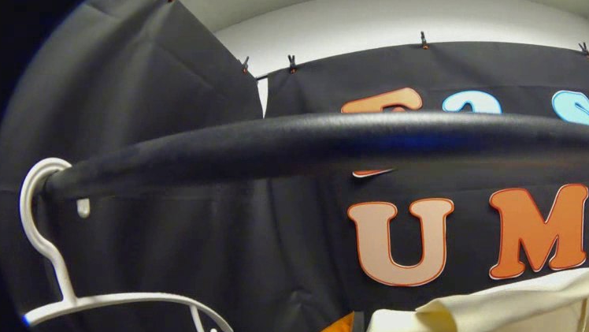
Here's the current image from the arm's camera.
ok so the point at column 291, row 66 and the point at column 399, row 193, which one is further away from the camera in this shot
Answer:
The point at column 291, row 66.
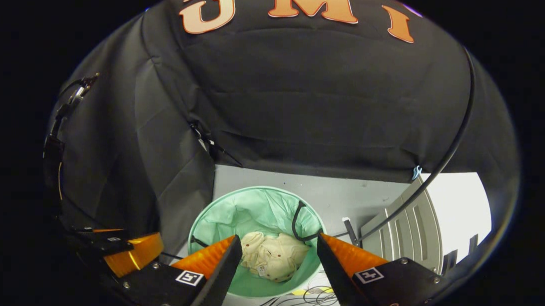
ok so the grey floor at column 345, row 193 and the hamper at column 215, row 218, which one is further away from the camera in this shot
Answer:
The grey floor.
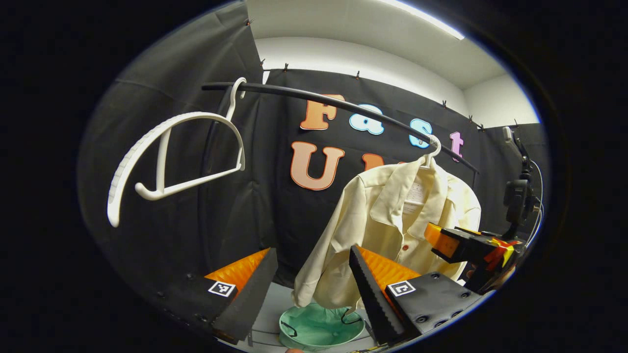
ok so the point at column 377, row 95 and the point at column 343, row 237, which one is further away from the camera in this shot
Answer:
The point at column 377, row 95.
